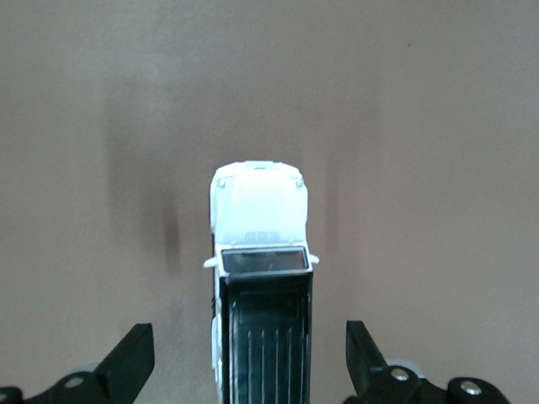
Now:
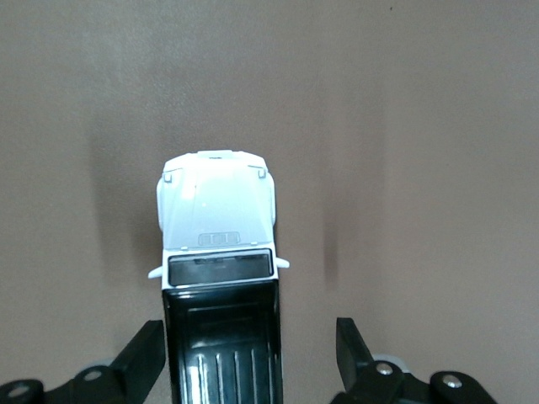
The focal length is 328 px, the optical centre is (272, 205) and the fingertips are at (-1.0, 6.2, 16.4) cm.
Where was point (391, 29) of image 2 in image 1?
[408, 62]
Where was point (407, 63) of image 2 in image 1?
[420, 92]
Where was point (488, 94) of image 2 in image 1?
[486, 121]
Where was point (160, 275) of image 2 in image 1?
[215, 265]
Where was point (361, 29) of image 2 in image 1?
[383, 60]
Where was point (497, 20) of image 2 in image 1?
[498, 59]
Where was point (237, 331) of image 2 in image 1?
[278, 313]
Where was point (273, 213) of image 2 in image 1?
[306, 216]
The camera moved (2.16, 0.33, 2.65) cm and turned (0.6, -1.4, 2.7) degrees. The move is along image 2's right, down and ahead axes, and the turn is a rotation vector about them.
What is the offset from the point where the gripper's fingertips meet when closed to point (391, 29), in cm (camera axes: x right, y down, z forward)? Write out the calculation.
Same point in image 1: (408, 62)
Lens distortion: small
With the camera's turn undone = (408, 62) rotated by (-0.6, 1.4, -2.7) degrees = (410, 58)
Disparity in y = 58 - 29 = 29 px
Pixels from centre = 58 - 205 = -147 px
Depth = (focal length * move down - pixels from centre * move ahead) / disparity = (328 * 0.33 - (-147) * 2.65) / 29 = (108.24 - (-389.55)) / 29 = 497.79 / 29 = 17.2 cm
Right of the camera = (x - centre x) * depth / focal length = (391 - 272) * 17.2 / 328 = 6.2 cm
Down from the camera = (y - centre y) * depth / focal length = (29 - 205) * 17.2 / 328 = -9.2 cm
From the fingertips = (right, down, depth) - fingertips = (6.2, -9.2, 17.2) - (-1.0, 6.2, 16.4) = (7.2, -15.4, 0.8) cm
Between the fingers? no
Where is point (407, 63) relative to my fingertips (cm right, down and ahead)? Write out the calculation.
Same point in image 1: (420, 92)
Lens distortion: small
With the camera's turn undone = (420, 92) rotated by (-0.6, 1.4, -2.7) degrees = (424, 88)
Disparity in y = 88 - 63 = 25 px
Pixels from centre = 88 - 205 = -117 px
Depth = (focal length * move down - pixels from centre * move ahead) / disparity = (328 * 0.33 - (-117) * 2.65) / 25 = (108.24 - (-310.05)) / 25 = 418.29 / 25 = 16.7 cm
Right of the camera = (x - centre x) * depth / focal length = (407 - 272) * 16.7 / 328 = 6.9 cm
Down from the camera = (y - centre y) * depth / focal length = (63 - 205) * 16.7 / 328 = -7.2 cm
From the fingertips = (right, down, depth) - fingertips = (6.9, -7.2, 16.7) - (-1.0, 6.2, 16.4) = (7.9, -13.4, 0.3) cm
Between the fingers? no
